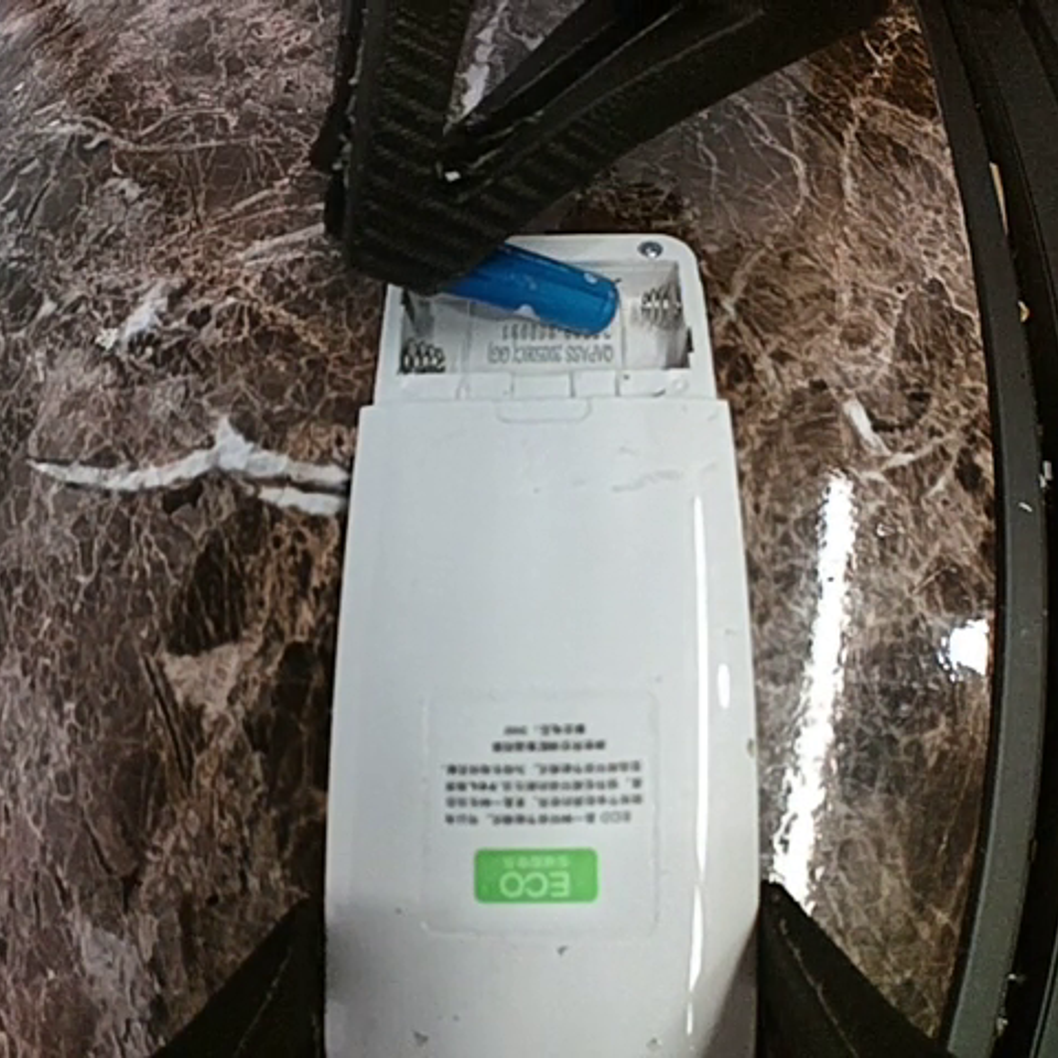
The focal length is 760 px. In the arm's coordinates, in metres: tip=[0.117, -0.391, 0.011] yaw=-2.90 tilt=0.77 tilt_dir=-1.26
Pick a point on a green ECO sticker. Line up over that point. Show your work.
Green ECO sticker: pixel (512, 876)
Spot straight below the gripper: (539, 932)
Gap right in the image: about -0.003 m
Gap up in the image: about 0.009 m
Image right, in the arm's axes = (cos(yaw), sin(yaw)) = (cos(-2.90), sin(-2.90)) = (-0.971, -0.239)
Image up, in the arm's axes = (-sin(yaw), cos(yaw)) = (0.239, -0.971)
Move = gap right * image right + gap up * image up = -0.003 * (-0.971, -0.239) + 0.009 * (0.239, -0.971) = (0.005, -0.008) m
Target = tip + move = (0.117, -0.391) + (0.005, -0.008) = (0.122, -0.399) m
Length of the move = sqrt(0.005^2 + (-0.008)^2) = 0.009 m
Lined up before moving (within 0.02 m)? 0.009 < 0.02, so yes
